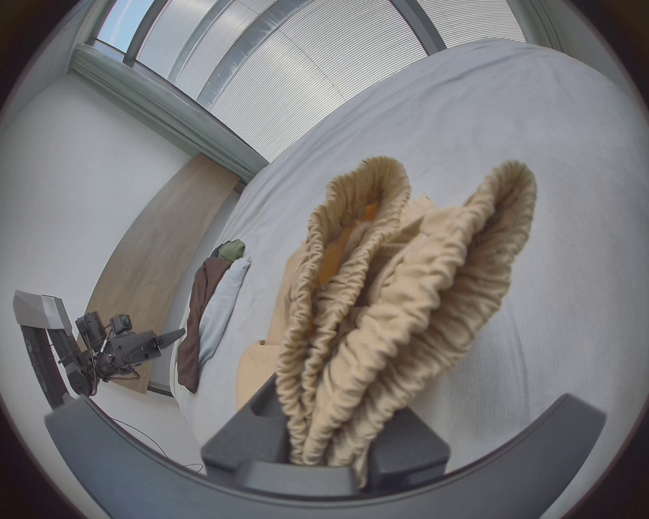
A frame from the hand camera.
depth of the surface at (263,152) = 118.0 cm
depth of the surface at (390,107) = 35.0 cm
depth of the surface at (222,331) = 35.8 cm
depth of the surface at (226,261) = 46.6 cm
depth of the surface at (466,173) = 14.5 cm
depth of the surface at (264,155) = 120.1 cm
